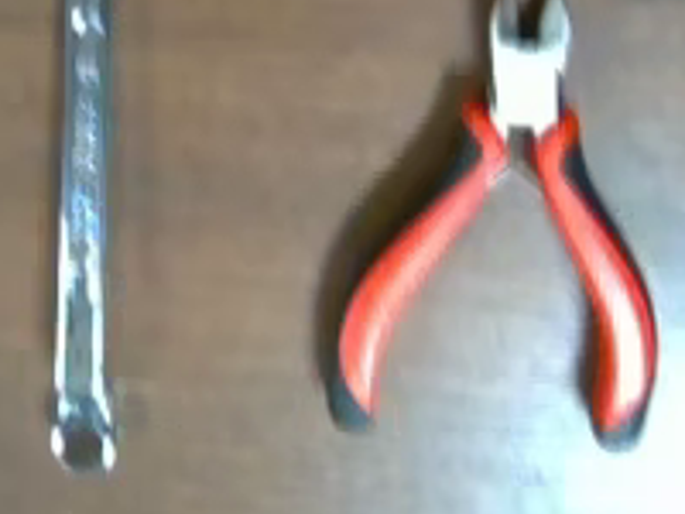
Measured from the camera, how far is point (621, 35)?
240 millimetres

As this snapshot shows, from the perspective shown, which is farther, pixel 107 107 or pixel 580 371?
pixel 580 371

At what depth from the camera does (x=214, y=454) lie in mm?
284

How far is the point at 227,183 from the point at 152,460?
0.08 meters

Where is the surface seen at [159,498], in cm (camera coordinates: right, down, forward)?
(-4.8, 6.2, 28.9)

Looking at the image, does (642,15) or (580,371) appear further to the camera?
(580,371)

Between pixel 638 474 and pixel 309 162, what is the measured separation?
11.2 cm

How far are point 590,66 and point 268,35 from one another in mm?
68

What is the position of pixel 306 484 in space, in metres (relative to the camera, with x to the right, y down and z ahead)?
(-0.010, 0.057, 0.287)

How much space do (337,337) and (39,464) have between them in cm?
8.6

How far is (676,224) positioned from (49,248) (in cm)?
14.2

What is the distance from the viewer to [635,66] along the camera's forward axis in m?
0.24

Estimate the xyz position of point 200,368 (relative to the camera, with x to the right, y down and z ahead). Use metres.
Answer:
(-0.035, 0.027, 0.273)

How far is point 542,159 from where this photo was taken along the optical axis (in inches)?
9.40

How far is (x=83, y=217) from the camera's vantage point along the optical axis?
256mm

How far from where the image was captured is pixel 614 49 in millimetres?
242

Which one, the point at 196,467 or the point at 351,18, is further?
the point at 196,467

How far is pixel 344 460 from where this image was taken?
0.28 m

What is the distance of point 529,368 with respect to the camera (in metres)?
0.27

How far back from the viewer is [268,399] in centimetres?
27.7

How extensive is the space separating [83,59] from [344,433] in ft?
0.36
